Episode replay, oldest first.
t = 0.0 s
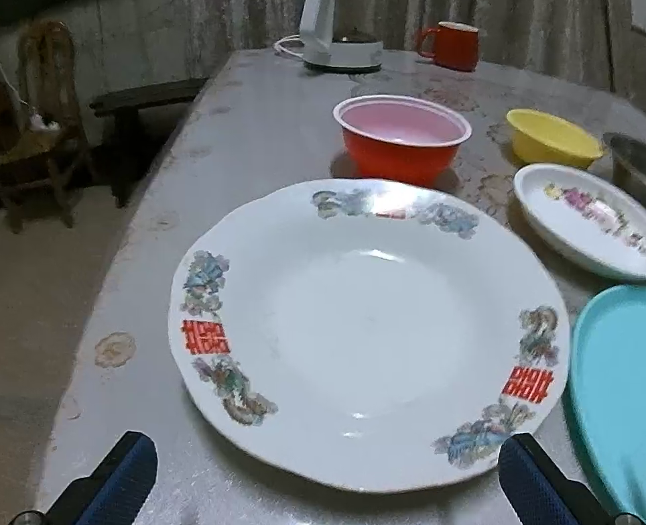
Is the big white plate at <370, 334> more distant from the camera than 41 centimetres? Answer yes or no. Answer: no
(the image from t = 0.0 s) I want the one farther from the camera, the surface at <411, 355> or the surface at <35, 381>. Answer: The more distant is the surface at <35, 381>.
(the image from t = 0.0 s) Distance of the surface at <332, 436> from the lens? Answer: Roughly 14.7 centimetres.
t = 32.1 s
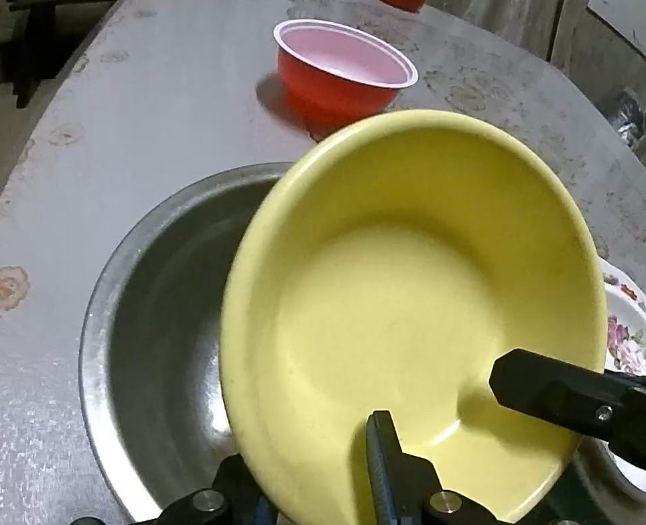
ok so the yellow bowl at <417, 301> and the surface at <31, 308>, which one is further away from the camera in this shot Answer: The surface at <31, 308> is more distant.
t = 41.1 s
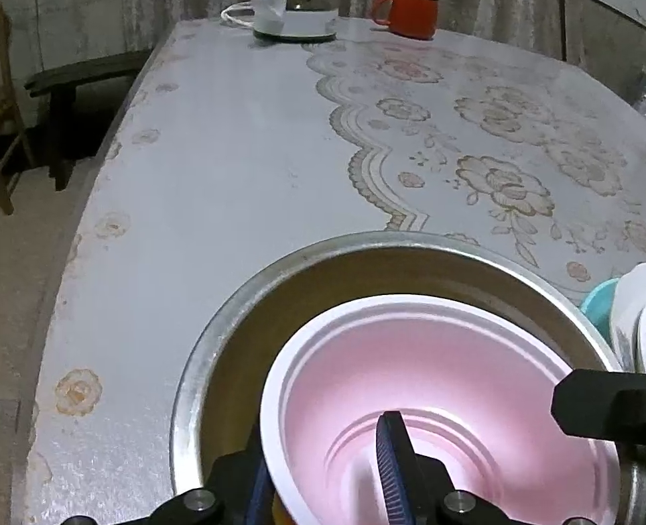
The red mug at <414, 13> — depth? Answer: 62.1 centimetres from the camera.
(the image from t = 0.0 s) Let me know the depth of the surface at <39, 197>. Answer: Approximately 185.1 centimetres.
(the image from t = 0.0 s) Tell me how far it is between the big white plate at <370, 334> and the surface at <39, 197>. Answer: Best guess: 231.7 centimetres.
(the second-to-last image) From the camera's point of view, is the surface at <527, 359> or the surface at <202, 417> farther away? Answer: Farther: the surface at <202, 417>
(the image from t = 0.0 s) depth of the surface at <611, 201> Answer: Depth: 31.6 centimetres.
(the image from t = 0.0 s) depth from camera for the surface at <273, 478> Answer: 15.5 centimetres from the camera.
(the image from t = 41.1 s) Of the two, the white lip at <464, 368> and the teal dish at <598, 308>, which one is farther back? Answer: The teal dish is the more distant one.
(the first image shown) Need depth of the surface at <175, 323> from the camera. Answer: I'd say 17.1 centimetres.
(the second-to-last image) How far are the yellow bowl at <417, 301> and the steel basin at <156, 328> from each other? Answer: Estimated: 8.9 centimetres.
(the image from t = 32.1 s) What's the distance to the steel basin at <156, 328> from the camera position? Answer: It's about 13.3 centimetres away.
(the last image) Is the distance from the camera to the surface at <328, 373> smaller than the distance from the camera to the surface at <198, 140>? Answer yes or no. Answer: yes
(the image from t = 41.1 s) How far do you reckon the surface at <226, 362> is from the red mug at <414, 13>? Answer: About 71.3 centimetres apart.
